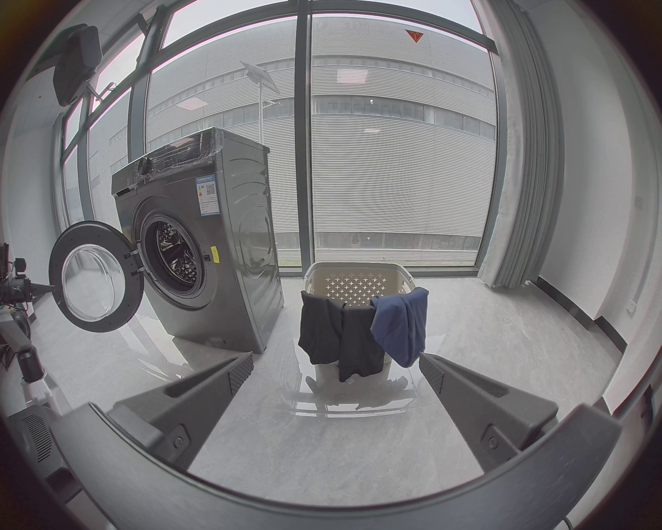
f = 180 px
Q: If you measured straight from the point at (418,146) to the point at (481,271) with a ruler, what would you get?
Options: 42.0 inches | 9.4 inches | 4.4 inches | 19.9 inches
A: 42.0 inches
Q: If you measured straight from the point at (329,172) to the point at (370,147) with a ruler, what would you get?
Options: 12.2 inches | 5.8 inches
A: 12.2 inches
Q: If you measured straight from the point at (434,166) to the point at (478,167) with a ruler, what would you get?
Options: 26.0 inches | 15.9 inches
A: 15.9 inches
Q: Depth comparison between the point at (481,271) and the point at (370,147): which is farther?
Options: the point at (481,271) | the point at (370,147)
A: the point at (481,271)
